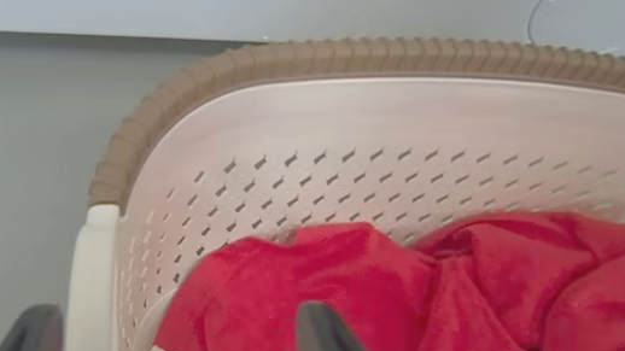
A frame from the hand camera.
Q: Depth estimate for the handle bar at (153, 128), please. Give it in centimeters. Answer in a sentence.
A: The range from the camera to the handle bar at (153, 128) is 16.7 cm.
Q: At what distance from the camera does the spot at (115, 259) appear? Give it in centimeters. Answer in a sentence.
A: From the lens, the spot at (115, 259) is about 14.9 cm away.
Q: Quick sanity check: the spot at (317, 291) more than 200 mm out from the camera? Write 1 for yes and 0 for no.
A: 1
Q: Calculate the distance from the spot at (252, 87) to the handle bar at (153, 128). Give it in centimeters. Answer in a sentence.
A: The spot at (252, 87) and the handle bar at (153, 128) are 3.6 cm apart.
